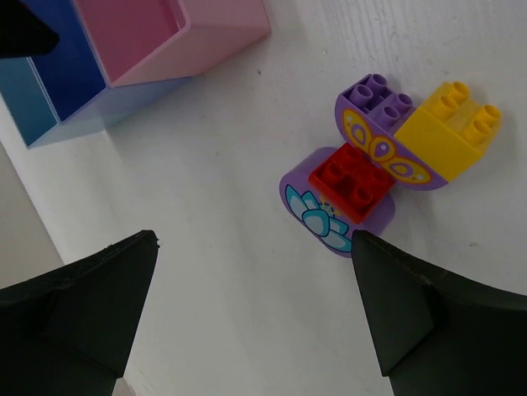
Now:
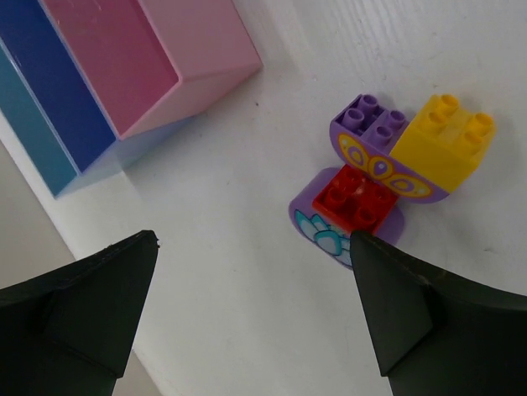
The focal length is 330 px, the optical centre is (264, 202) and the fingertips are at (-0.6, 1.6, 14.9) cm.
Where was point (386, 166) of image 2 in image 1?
[388, 147]
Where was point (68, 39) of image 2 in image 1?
out of view
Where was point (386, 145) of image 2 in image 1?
[392, 126]
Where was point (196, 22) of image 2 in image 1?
out of view
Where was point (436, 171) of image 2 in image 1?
[439, 158]
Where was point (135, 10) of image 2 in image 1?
out of view
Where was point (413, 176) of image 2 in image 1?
[414, 160]
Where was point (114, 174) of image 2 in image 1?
[95, 132]
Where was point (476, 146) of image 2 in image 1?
[483, 136]
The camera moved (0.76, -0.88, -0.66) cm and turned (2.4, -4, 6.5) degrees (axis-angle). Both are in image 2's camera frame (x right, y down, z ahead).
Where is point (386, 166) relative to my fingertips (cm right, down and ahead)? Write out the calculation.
In image 1: (388, 147)
Lens distortion: small
Corrected for the turn = (388, 147) rotated by (-2.4, 4, -6.5) degrees = (408, 144)
Shift in x = 408 - 386 = 22 px
Pixels from centre = 408 - 264 = 144 px
Depth = (focal length * move right - pixels from centre * move ahead) / shift = (330 * 0.76 - 144 * (-0.66)) / 22 = (250.8 - (-95.04)) / 22 = 345.84 / 22 = 15.7 cm
Right of the camera = (x - centre x) * depth / focal length = (386 - 264) * 15.7 / 330 = 5.8 cm
Down from the camera = (y - centre y) * depth / focal length = (166 - 202) * 15.7 / 330 = -1.7 cm
Offset = (right, down, depth) - fingertips = (5.8, -1.7, 15.7) - (-0.6, 1.6, 14.9) = (6.4, -3.3, 0.8) cm
Is that point where the fingertips would close? no
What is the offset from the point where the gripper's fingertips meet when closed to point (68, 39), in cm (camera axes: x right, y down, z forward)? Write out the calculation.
In image 1: out of view, so can't triangulate
Estimated depth ≈ 19.1 cm
Right of the camera ≈ -11.5 cm
Down from the camera ≈ -9.5 cm
Offset = (right, down, depth) - fingertips = (-11.5, -9.5, 19.1) - (-0.6, 1.6, 14.9) = (-10.9, -11.1, 4.2) cm
Is that point where the fingertips would close? no
